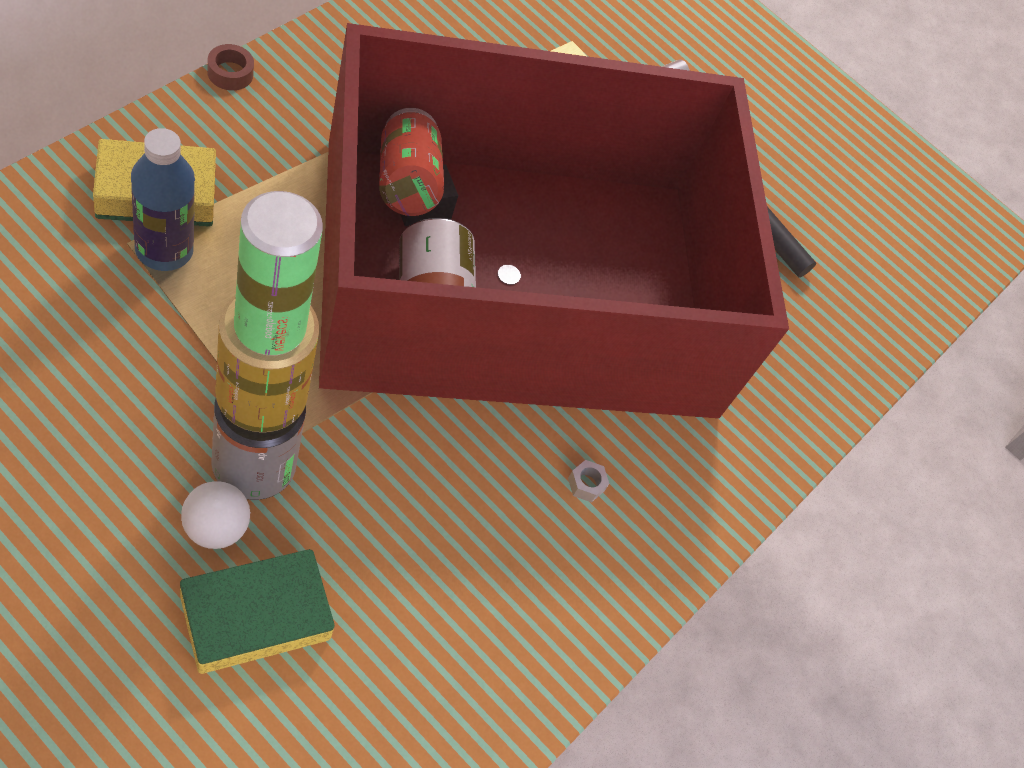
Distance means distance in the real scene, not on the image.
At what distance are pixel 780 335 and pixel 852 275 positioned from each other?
31.8cm

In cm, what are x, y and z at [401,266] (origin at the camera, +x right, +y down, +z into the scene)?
(-10.6, -11.3, 119.2)

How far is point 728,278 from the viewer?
1219 millimetres

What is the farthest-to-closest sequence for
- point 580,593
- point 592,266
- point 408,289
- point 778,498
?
point 592,266
point 778,498
point 580,593
point 408,289

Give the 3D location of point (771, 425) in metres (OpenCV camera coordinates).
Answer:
(0.264, 0.042, 1.260)

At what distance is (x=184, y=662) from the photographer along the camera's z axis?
1009mm

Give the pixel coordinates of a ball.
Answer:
(215, 515)

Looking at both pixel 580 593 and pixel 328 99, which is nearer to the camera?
pixel 580 593

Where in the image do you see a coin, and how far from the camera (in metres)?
(509, 274), 1.270 metres

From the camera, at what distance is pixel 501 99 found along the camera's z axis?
1.247 m

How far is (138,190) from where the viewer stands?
1093 mm

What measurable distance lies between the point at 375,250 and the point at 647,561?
41.1cm

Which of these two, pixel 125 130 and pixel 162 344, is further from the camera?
pixel 125 130

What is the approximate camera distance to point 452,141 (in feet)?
4.260

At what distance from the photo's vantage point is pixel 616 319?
3.537ft

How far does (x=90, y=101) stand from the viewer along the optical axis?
5.278 ft

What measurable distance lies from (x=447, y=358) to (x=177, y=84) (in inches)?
17.80

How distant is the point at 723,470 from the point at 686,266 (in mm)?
240

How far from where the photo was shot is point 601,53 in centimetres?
147.3
